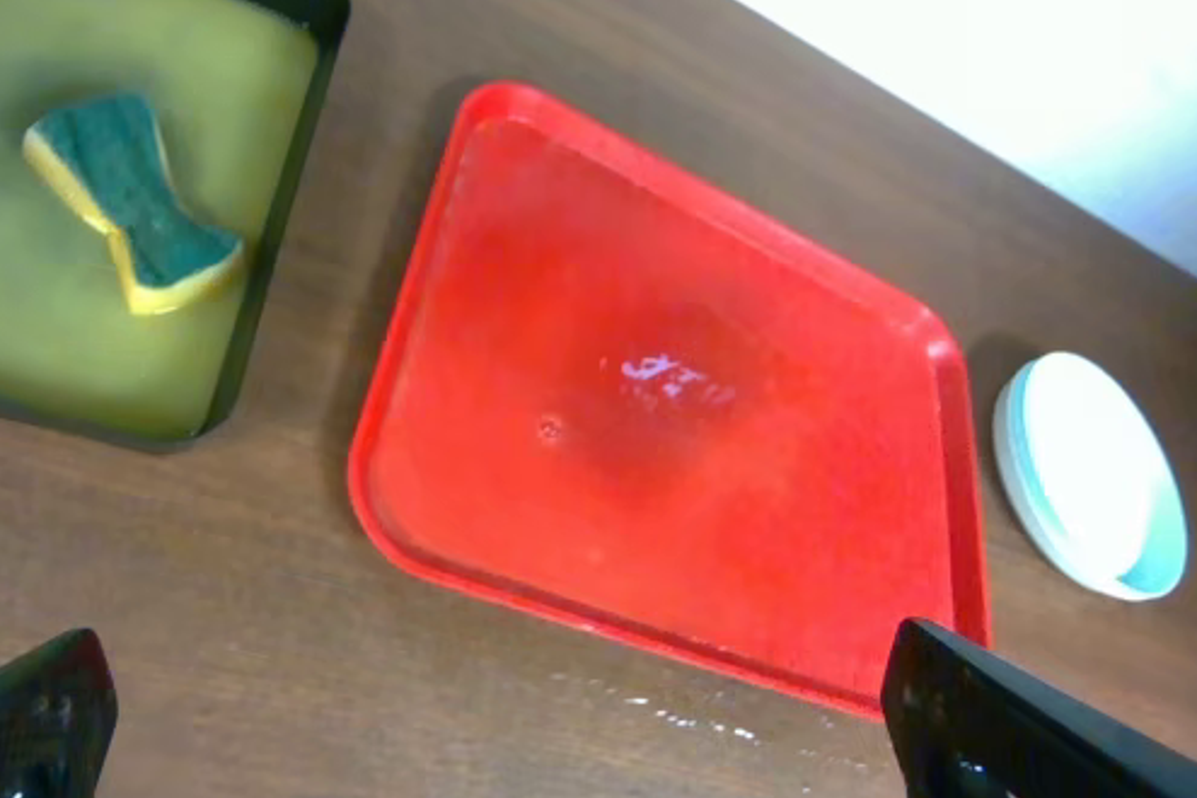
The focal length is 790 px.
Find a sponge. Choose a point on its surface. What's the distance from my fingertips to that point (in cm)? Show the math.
Where the fingertips would meet: at (498, 668), depth ≈ 9.5 cm
Sponge: at (93, 146), depth ≈ 32.8 cm
Ahead = object depth - fingertip depth = 32.8 - 9.5 = 23.3 cm
Right of the fingertips ≈ -17.3 cm
Down from the fingertips ≈ -13.7 cm
Total distance = √(ahead² + right² + down²) = √(23.3² + (-17.3)² + (-13.7)²) = 32.1 cm
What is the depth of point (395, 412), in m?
0.38
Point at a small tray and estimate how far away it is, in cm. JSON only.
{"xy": [112, 376], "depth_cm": 32.1}
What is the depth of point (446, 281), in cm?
41.4
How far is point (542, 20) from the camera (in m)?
0.53
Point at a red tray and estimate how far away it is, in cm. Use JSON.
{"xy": [666, 453], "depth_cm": 43.8}
